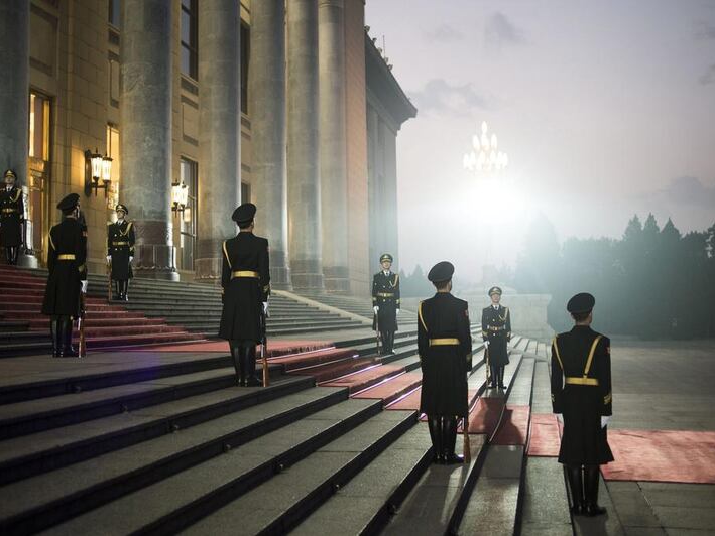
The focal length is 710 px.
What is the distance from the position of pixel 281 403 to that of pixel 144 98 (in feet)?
43.0

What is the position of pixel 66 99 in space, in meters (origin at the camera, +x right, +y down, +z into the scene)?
(-8.62, -5.00, 21.08)

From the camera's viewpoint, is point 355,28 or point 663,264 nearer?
point 355,28

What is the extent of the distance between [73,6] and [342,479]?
20001 millimetres

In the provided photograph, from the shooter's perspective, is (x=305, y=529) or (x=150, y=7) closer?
(x=305, y=529)

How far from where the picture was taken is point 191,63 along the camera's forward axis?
94.3 ft

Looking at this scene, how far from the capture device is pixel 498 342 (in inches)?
531

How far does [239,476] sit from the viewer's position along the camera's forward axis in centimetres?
516

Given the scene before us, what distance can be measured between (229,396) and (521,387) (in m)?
9.24

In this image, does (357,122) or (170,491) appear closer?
(170,491)

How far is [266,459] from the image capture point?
565 cm

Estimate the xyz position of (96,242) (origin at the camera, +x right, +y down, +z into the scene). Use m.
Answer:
(-7.87, -0.77, 21.46)

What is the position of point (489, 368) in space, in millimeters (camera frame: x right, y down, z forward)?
(2565, 1949, 13880)

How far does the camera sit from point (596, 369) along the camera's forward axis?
617cm

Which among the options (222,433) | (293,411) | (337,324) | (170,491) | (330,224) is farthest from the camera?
(330,224)

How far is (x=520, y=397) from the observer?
13453 millimetres

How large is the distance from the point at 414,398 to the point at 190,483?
19.4 ft

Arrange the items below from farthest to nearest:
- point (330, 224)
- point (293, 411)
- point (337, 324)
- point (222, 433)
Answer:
point (330, 224) → point (337, 324) → point (293, 411) → point (222, 433)

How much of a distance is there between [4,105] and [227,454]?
37.1ft

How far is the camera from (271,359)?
1066 cm

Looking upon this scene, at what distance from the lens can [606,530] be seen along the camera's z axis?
19.5 feet

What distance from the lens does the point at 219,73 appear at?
22.9 m

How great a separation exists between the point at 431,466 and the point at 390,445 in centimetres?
67
